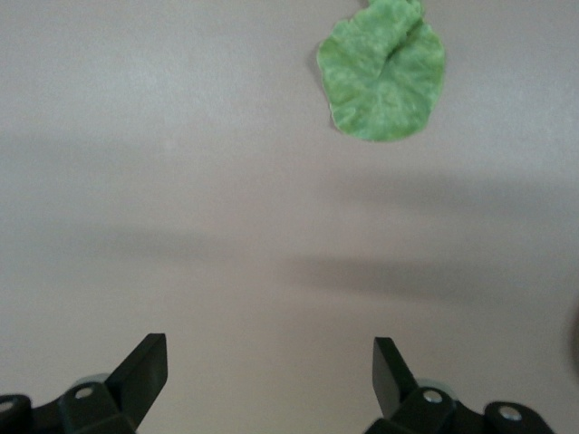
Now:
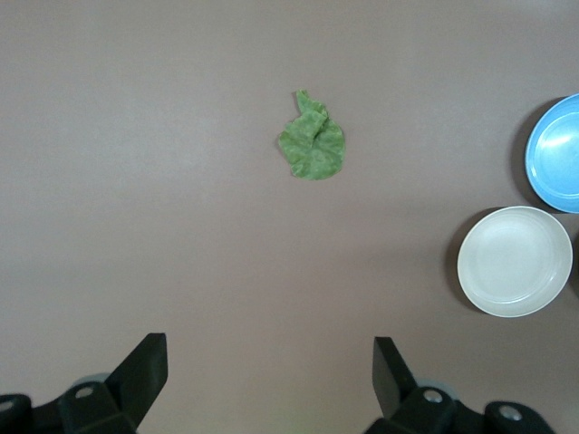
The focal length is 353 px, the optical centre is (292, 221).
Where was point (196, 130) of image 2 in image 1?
[162, 13]
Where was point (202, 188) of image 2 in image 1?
[165, 128]
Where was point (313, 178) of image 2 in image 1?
[370, 136]
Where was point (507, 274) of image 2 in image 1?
out of view
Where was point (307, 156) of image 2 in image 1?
[368, 92]
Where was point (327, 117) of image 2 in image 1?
[421, 16]
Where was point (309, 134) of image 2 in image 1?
[379, 48]
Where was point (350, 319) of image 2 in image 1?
hidden
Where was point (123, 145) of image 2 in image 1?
[24, 25]
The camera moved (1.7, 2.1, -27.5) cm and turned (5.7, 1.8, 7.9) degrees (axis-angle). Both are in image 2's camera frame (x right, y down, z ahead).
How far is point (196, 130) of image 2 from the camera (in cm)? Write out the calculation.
In image 1: (162, 13)
Lens distortion: small
Corrected for the turn = (162, 13) rotated by (-5.7, -1.8, -7.9) degrees = (132, 75)
Disparity in x = 132 − 196 = -64 px
Pixels from centre = 132 − 292 = -160 px
Depth = (focal length × move right − pixels from centre × move ahead) / disparity = (353 × 1.7 − (-160) × (-27.5)) / (-64) = (600.1 − 4400) / (-64) = -3799.9 / (-64) = 59.4 cm
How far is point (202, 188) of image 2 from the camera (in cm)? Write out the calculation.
In image 1: (165, 128)
Lens distortion: small
Corrected for the turn = (165, 128) rotated by (-5.7, -1.8, -7.9) degrees = (146, 183)
Disparity in x = 146 − 202 = -56 px
Pixels from centre = 146 − 292 = -146 px
Depth = (focal length × move right − pixels from centre × move ahead) / disparity = (353 × 1.7 − (-146) × (-27.5)) / (-56) = (600.1 − 4015) / (-56) = -3414.9 / (-56) = 61.0 cm
